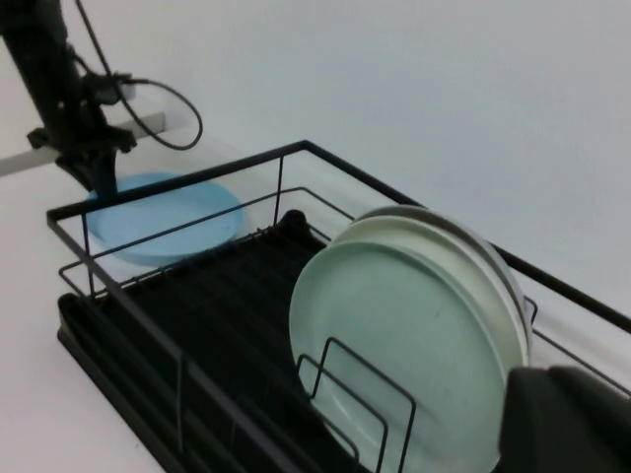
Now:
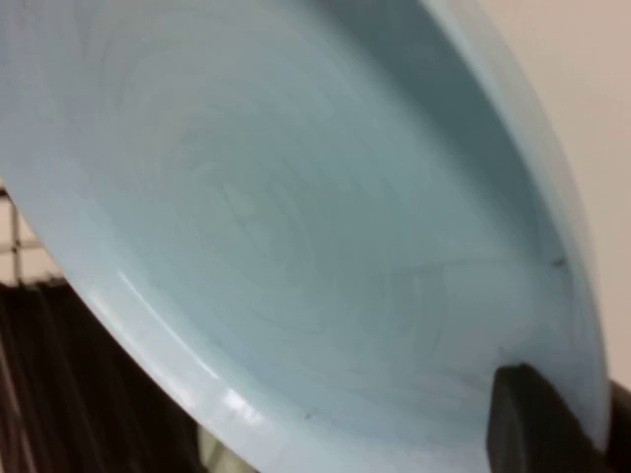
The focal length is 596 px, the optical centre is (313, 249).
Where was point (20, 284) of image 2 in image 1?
[85, 294]
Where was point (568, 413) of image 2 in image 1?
on the gripper
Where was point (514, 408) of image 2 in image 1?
on the gripper
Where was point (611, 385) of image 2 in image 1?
on the gripper
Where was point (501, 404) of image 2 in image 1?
on the gripper
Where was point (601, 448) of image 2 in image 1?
on the gripper
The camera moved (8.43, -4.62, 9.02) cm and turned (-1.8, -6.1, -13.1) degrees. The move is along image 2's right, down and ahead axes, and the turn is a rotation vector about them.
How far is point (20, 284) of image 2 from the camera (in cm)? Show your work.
Match in image 1: (85, 294)
Lens distortion: small
With the camera's turn undone = (85, 294) rotated by (1.8, 6.1, 13.1) degrees = (153, 230)
Disparity in x = 153 - 20 = 133 px
Pixels from centre = 153 - 313 = -160 px
Depth = (focal length × move right - pixels from centre × move ahead) / disparity = (596 × 8.43 - (-160) × 9.02) / 133 = (5024.28 - (-1443.2)) / 133 = 6467.48 / 133 = 48.6 cm
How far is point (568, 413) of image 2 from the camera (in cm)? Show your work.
Match in image 1: it moves with the camera, so can't triangulate
Depth by eye ≈ 9.5 cm
